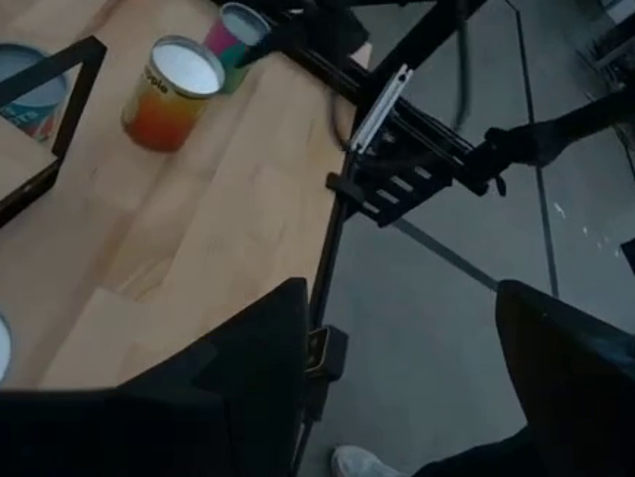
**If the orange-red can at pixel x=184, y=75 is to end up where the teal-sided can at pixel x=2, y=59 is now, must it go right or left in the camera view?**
left

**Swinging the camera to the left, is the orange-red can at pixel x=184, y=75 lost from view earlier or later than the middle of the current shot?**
later

